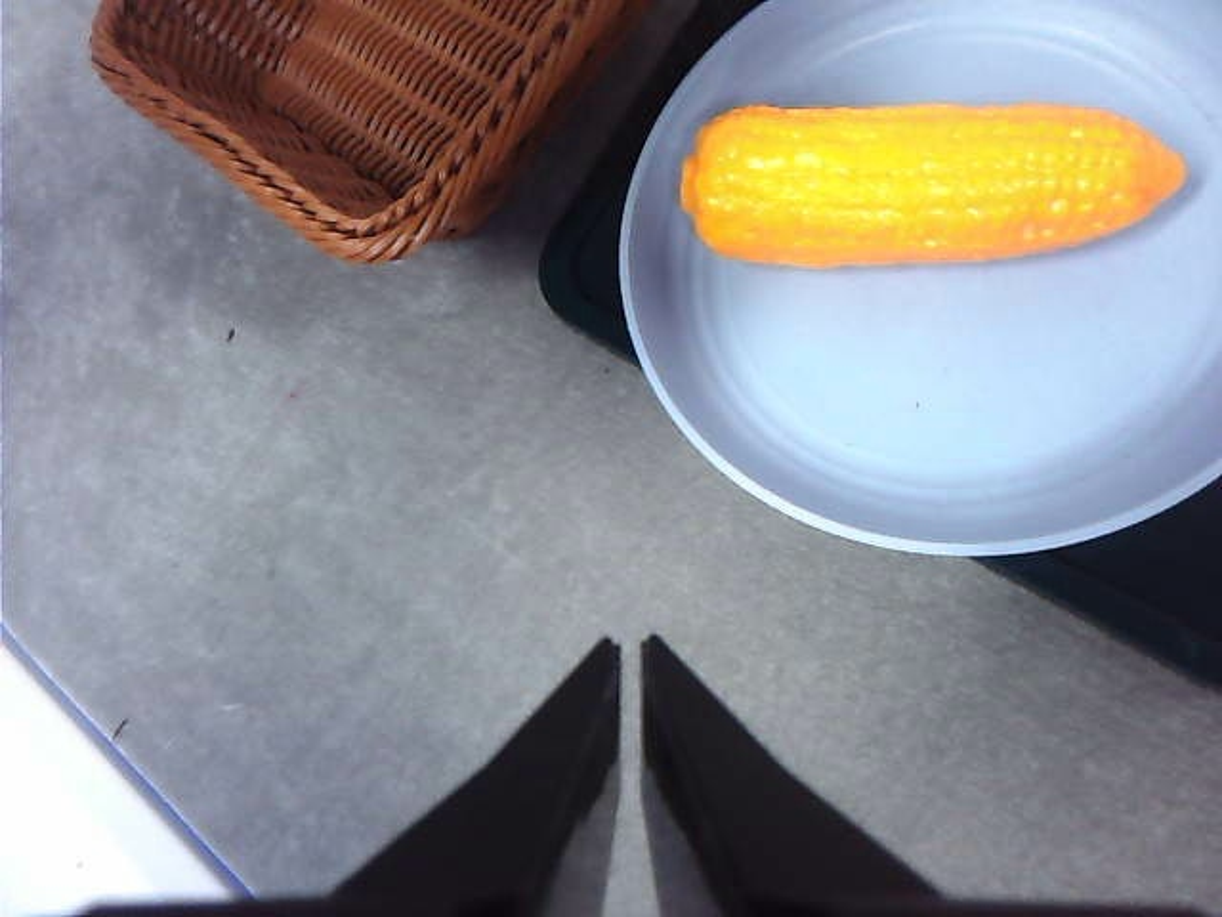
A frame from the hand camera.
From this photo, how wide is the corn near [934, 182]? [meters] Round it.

approximately 0.04 m

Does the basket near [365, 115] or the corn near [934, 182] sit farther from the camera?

the basket

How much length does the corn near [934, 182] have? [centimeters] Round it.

approximately 14 cm

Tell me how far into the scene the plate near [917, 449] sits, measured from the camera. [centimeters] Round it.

approximately 27 cm

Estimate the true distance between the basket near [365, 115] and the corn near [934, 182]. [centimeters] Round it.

approximately 23 cm

